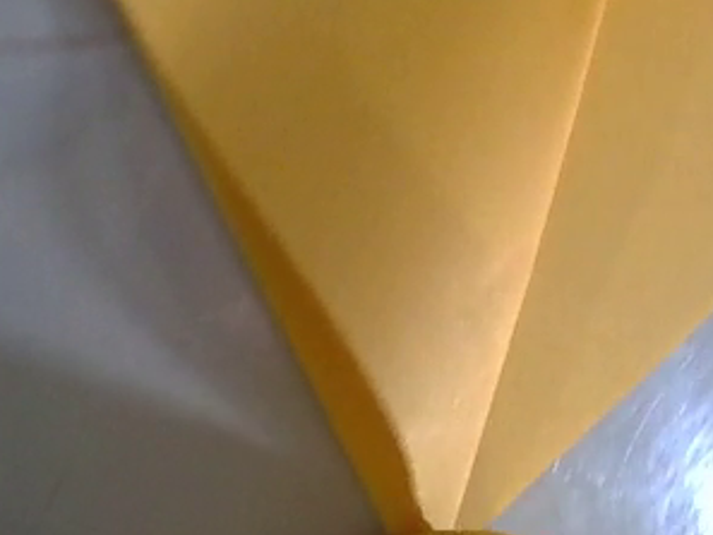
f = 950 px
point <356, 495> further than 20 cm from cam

no

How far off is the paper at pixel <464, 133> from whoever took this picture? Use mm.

86

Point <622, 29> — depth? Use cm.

9.4

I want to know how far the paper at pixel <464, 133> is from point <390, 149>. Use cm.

0.8

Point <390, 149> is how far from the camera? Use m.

0.082

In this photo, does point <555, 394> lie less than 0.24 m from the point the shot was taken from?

yes

